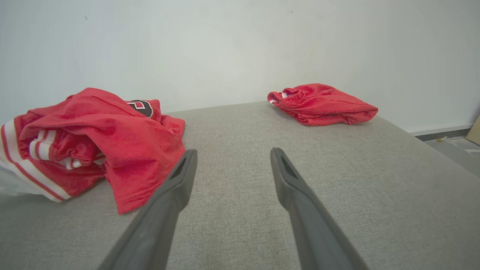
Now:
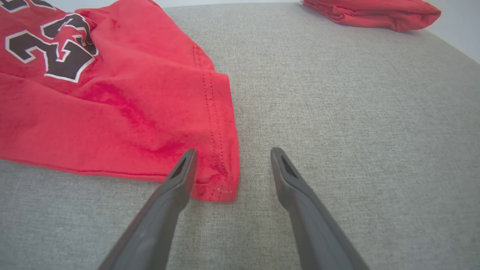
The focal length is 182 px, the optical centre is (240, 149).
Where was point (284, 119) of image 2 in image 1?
[278, 224]
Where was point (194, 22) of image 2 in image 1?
[195, 134]
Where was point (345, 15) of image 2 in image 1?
[308, 119]
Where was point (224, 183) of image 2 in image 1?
out of view
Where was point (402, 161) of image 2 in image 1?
[370, 251]
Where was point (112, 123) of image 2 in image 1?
hidden
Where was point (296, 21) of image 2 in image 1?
[272, 127]
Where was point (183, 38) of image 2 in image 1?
hidden
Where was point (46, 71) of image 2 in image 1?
moved
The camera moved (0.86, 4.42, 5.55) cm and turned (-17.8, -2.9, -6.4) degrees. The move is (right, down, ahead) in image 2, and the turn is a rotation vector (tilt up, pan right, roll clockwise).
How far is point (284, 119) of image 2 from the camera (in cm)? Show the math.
Same point in image 1: (278, 224)
Lens distortion: small
With the camera's turn undone = (278, 224) rotated by (17.8, 2.9, 6.4) degrees = (279, 168)
Shift in y = 168 - 119 = 49 px
Pixels from centre = 168 - 149 = 19 px
Depth = (focal length * move down - pixels from centre * move ahead) / shift = (182 * 4.42 - 19 * 5.55) / 49 = (804.44 - 105.45) / 49 = 698.99 / 49 = 14.3 cm
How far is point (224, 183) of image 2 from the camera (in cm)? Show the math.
Same point in image 1: out of view, so can't triangulate
Depth by eye ≈ 11.4 cm
